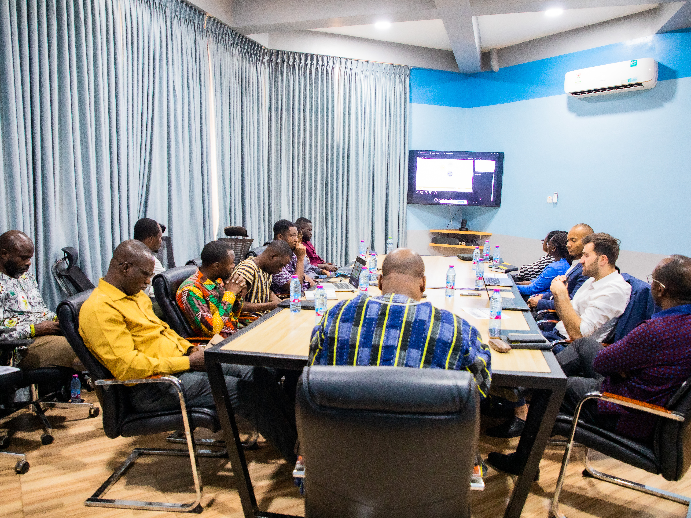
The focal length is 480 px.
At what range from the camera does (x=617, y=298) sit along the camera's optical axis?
2.62m

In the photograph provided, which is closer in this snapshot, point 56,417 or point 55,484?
point 55,484

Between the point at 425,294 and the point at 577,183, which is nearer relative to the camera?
the point at 425,294

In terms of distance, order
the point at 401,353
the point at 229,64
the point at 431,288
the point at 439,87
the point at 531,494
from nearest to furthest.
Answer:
1. the point at 401,353
2. the point at 531,494
3. the point at 431,288
4. the point at 229,64
5. the point at 439,87

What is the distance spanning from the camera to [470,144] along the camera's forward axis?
7.14 metres

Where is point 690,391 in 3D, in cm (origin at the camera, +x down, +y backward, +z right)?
(47, -168, 123)

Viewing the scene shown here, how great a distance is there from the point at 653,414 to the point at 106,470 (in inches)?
96.7

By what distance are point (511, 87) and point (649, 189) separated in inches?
94.4

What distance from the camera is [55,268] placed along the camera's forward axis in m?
3.21

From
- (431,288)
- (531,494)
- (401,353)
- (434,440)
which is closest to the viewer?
(434,440)

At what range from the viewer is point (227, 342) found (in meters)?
2.07

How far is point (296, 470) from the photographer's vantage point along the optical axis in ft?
4.73

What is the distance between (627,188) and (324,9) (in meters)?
3.79

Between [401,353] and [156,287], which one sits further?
[156,287]

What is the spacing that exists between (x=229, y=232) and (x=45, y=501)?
126 inches

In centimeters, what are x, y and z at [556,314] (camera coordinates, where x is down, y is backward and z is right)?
(40, -339, 151)

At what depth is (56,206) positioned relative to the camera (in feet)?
10.9

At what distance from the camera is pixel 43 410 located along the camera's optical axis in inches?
119

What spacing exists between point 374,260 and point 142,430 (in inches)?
103

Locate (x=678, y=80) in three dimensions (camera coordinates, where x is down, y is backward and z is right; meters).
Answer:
(-1.82, -4.78, 3.38)

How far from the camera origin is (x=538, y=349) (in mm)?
1978

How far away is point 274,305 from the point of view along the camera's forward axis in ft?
10.2

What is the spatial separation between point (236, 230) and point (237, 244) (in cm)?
41
